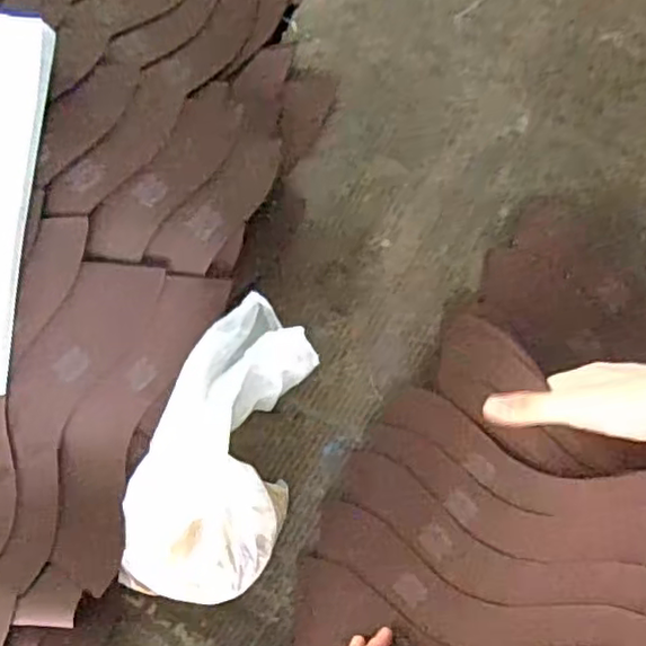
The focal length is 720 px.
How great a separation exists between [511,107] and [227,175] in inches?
8.66

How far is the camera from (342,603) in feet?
1.705

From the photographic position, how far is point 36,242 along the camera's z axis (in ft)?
1.720

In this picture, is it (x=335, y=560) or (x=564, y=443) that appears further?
(x=335, y=560)

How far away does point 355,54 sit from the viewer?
63.0 cm

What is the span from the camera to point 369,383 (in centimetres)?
58.3

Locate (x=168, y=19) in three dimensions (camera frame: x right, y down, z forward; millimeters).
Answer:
(-122, -219, 609)

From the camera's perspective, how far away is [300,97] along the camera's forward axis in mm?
617

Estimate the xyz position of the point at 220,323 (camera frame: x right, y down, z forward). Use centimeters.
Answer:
(-7.8, 0.4, 54.3)

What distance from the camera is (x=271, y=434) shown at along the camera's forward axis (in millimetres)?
571

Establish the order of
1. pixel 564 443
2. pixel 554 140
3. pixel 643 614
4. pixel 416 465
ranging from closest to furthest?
pixel 643 614 < pixel 564 443 < pixel 416 465 < pixel 554 140

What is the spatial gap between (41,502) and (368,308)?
29.8cm

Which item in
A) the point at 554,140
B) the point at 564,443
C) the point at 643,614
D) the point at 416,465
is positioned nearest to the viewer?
the point at 643,614

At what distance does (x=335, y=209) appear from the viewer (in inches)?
23.92

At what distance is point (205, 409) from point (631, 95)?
390mm

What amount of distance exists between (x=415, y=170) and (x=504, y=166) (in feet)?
0.216

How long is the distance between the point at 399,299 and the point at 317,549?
208 millimetres

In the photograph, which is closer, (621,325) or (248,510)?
(248,510)

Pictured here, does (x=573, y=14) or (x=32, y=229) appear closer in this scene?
(x=32, y=229)

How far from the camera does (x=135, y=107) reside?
0.569 m

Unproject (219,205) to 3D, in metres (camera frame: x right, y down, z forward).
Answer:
(-0.080, -0.080, 0.565)

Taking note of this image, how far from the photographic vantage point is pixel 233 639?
517mm

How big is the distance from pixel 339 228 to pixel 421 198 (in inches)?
2.56
